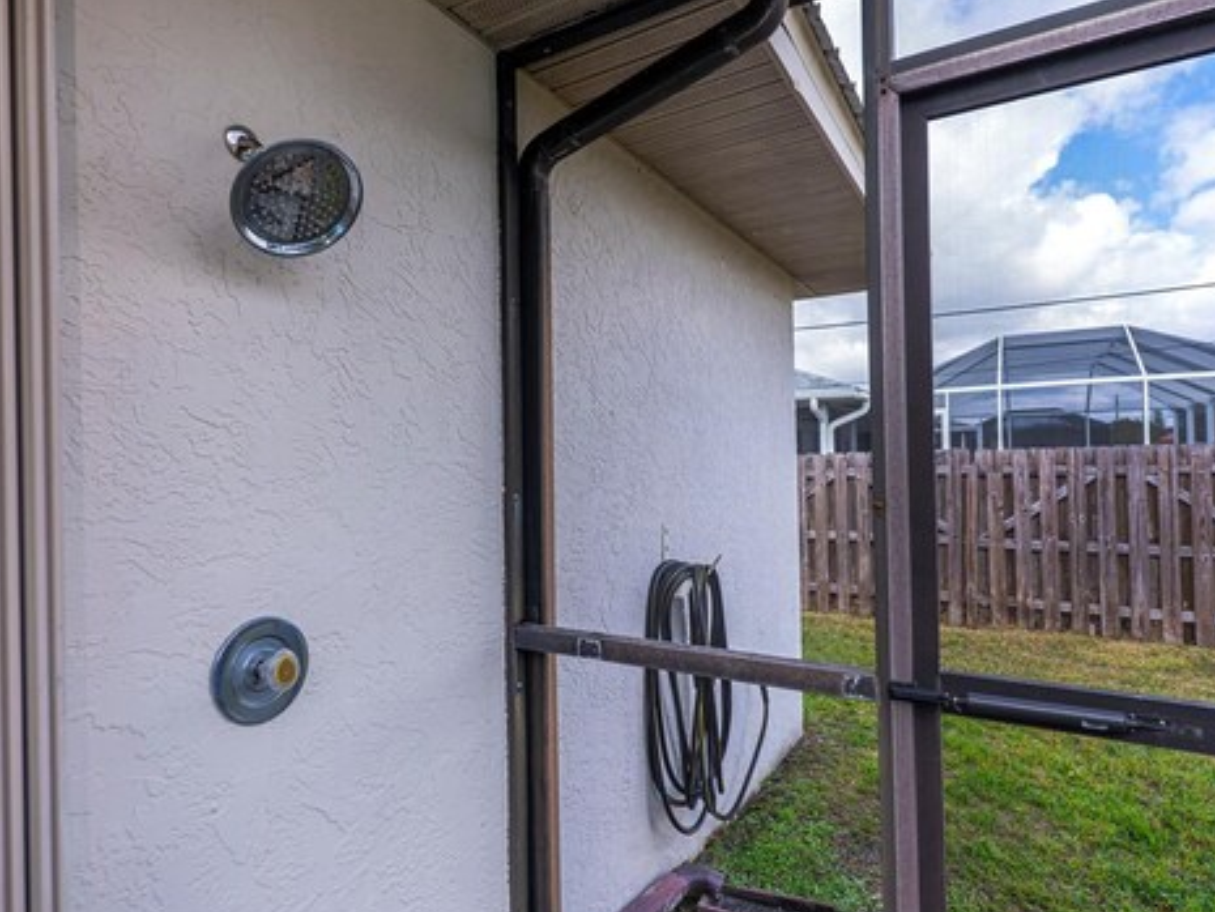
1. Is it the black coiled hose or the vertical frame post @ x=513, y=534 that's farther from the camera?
black coiled hose
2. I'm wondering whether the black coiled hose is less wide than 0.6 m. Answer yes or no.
Yes
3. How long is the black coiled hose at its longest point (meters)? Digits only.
0.81
